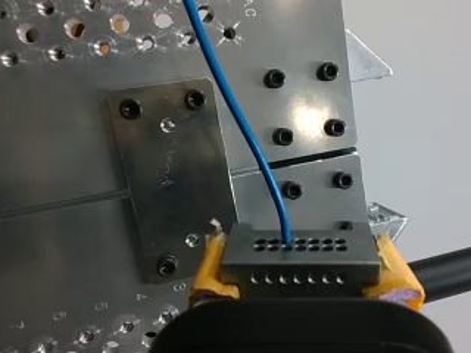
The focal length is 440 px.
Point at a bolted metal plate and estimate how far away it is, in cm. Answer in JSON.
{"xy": [168, 137], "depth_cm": 21.8}
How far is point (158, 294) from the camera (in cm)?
23.4
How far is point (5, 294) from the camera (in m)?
0.21
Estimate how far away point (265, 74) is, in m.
0.23
